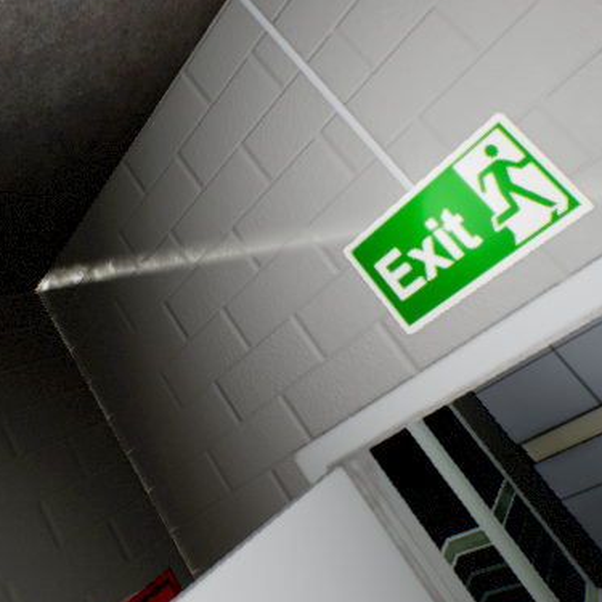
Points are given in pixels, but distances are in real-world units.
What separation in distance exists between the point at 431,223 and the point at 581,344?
11.3ft

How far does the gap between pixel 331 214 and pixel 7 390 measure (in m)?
1.36

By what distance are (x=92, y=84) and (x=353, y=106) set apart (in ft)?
2.48

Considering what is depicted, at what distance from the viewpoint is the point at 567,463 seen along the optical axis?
4400 mm

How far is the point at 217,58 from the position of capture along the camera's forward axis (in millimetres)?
1531

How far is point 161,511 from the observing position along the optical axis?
1.96 meters

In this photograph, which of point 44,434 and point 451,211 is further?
point 44,434

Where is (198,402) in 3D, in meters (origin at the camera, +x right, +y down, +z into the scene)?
(-0.37, 0.35, 1.78)

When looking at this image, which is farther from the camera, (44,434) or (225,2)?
(44,434)

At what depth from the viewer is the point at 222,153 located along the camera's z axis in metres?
1.58

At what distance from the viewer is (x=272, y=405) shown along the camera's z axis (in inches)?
64.2

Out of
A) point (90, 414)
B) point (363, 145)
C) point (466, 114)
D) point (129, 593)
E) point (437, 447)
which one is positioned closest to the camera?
point (466, 114)

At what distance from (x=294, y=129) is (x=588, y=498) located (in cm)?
413

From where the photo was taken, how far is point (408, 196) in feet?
4.28

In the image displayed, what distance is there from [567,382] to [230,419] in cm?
341

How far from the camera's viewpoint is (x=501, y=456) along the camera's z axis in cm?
459

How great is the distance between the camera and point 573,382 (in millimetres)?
4286

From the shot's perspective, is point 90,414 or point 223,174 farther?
point 90,414

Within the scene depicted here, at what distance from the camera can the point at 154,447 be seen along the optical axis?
6.30 feet

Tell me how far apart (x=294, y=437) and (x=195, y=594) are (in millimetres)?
587

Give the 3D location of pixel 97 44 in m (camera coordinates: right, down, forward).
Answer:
(-0.56, -0.70, 1.30)

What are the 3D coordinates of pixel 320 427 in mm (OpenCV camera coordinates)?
(44, 372, 1561)

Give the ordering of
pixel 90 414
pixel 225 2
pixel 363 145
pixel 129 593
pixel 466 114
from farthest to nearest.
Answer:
pixel 90 414 → pixel 129 593 → pixel 225 2 → pixel 363 145 → pixel 466 114
